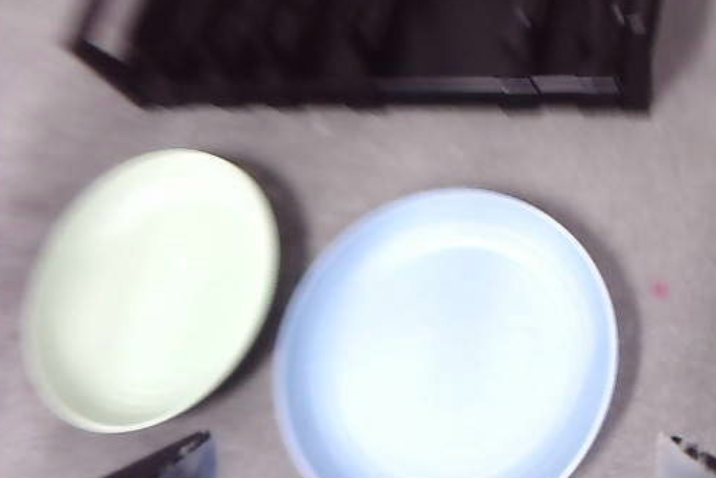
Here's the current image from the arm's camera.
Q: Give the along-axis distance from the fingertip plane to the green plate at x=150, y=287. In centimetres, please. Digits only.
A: 33.0
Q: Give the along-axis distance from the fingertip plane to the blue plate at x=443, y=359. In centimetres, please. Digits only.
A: 23.5
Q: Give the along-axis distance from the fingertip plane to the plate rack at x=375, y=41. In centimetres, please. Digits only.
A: 37.4
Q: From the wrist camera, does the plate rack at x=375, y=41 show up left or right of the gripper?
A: left
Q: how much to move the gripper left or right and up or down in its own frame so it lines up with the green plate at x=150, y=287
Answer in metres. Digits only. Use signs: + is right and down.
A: (-0.215, 0.071)
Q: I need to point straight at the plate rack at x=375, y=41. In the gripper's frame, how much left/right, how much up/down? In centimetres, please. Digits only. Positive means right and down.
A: (-5.1, -9.2)
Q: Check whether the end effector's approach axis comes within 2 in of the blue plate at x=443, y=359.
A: nope
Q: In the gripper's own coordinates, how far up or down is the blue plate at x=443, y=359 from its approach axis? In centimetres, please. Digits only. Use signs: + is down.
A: 8.5
